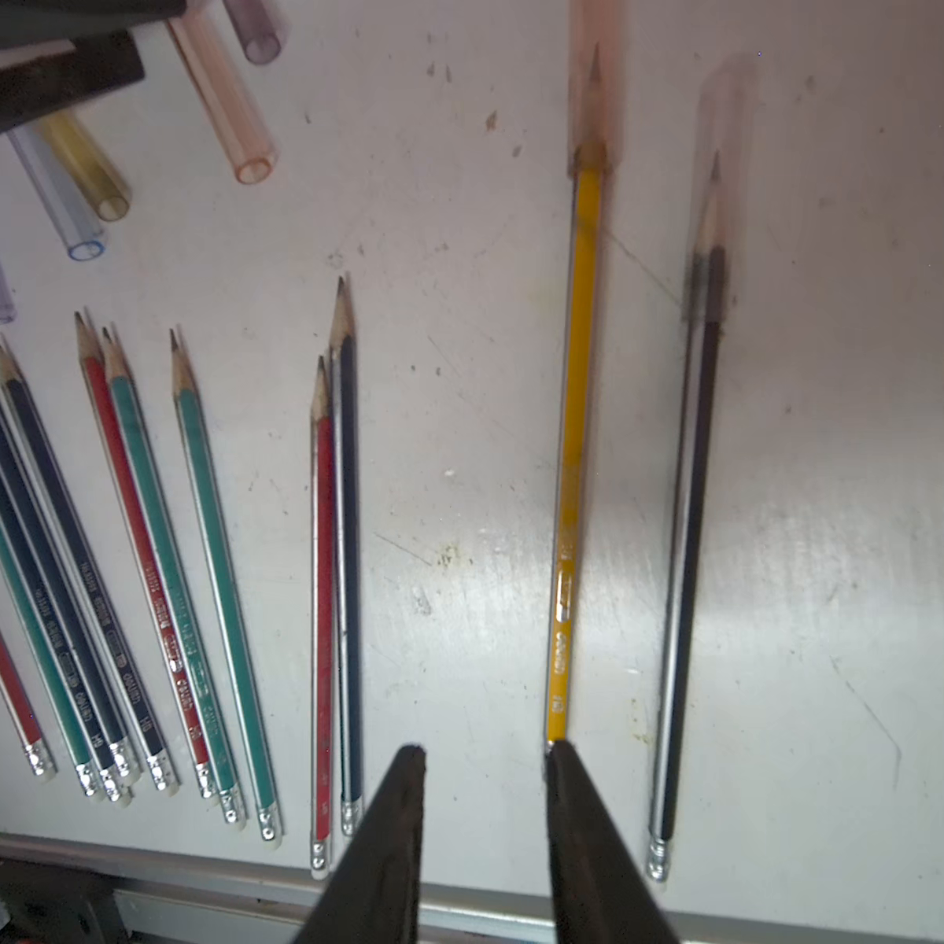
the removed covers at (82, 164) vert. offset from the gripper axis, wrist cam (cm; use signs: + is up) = +10
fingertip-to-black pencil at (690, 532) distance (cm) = 8
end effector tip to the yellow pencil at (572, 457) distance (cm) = 8
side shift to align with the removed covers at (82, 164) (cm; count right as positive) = -14
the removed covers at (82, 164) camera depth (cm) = 18
